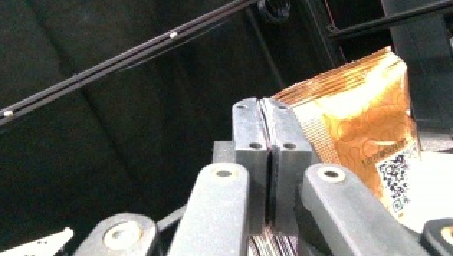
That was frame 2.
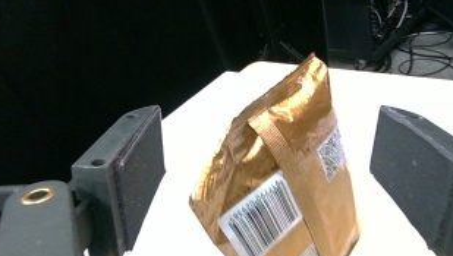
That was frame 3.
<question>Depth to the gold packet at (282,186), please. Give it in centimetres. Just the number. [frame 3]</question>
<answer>14</answer>
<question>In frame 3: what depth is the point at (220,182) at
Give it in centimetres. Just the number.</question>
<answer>12</answer>
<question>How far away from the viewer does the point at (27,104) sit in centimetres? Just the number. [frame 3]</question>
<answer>102</answer>
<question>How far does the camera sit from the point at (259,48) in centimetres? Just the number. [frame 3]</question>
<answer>161</answer>
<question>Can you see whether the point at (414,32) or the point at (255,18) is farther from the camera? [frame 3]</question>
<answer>point at (414,32)</answer>
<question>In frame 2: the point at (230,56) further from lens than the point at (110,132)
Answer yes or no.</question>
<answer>Yes</answer>
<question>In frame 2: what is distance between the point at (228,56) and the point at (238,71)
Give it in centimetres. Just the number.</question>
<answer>8</answer>
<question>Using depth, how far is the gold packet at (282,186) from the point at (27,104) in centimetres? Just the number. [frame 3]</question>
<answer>110</answer>
